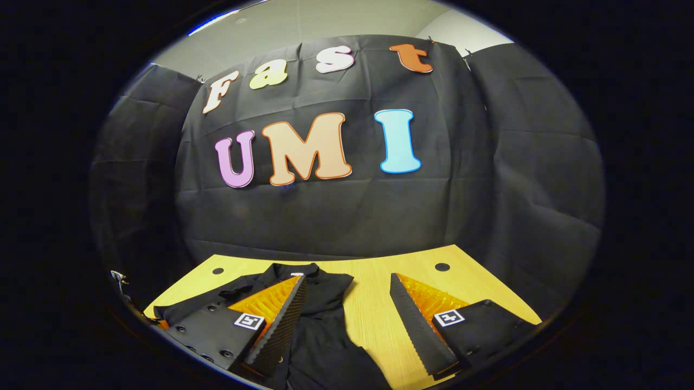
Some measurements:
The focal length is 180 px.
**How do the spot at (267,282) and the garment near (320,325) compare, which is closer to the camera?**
garment near (320,325)

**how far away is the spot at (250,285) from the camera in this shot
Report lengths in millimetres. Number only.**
415

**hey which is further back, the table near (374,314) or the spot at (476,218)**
spot at (476,218)

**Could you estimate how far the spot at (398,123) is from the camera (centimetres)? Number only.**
61

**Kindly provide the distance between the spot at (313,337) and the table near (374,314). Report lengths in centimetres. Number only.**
15

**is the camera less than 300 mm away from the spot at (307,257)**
No

